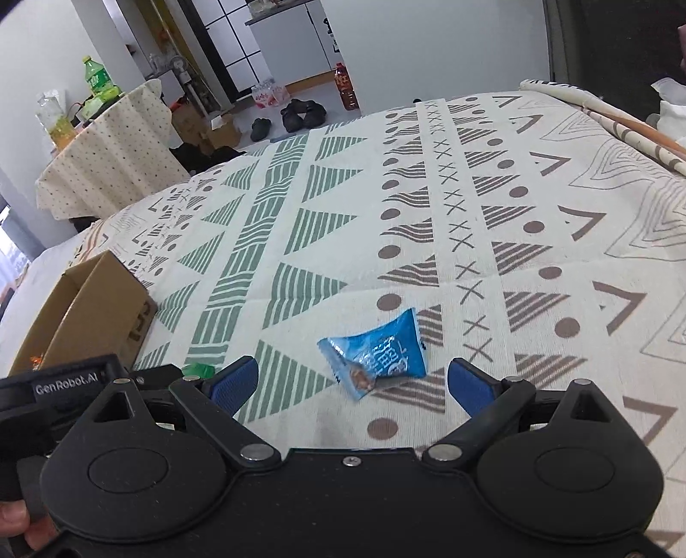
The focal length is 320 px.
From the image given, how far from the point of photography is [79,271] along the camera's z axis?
295 mm

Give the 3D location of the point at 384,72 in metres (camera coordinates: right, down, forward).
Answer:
(0.140, -0.900, 1.167)

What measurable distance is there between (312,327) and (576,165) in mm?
287

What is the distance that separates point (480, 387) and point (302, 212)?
28.3cm

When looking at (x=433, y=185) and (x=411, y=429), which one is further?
(x=433, y=185)

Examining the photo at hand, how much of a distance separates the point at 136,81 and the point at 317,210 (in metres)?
1.792

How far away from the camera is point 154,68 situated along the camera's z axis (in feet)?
6.600

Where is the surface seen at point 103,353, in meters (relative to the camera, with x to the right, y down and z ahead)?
(-0.244, 0.071, 0.238)

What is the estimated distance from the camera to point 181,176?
34.49 inches

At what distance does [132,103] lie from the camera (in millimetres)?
680

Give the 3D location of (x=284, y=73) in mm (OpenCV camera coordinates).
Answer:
(-556, -1709, 2188)

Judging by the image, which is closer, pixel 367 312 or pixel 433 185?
pixel 367 312

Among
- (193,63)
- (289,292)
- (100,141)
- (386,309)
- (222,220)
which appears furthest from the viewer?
(193,63)

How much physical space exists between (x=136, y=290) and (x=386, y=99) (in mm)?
1350

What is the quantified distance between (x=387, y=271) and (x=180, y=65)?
10.696 feet

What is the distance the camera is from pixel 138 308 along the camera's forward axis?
291mm

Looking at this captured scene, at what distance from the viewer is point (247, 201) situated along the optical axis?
0.409 metres

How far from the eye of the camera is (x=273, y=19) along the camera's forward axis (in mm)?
1787

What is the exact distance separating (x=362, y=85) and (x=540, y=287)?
53.78 inches

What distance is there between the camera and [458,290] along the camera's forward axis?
217 mm

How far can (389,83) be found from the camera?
3.971 feet

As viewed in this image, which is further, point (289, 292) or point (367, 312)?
point (289, 292)

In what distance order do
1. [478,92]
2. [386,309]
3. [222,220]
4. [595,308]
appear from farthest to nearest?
1. [478,92]
2. [222,220]
3. [386,309]
4. [595,308]
